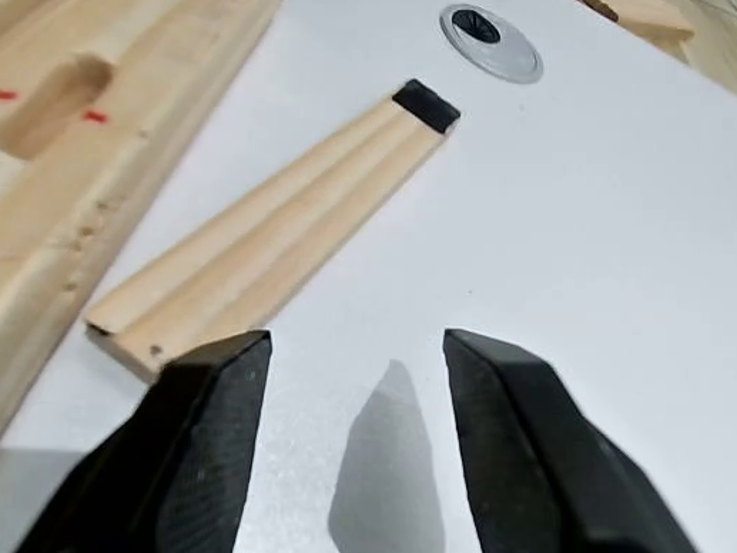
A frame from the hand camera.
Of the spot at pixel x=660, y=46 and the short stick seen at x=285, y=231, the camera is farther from the spot at pixel x=660, y=46.
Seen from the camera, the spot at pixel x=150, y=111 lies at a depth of 110 mm.
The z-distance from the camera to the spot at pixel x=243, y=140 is 140 mm.
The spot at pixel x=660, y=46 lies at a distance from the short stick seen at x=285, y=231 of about 370 mm.
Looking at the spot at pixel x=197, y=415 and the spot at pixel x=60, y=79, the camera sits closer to the spot at pixel x=197, y=415.
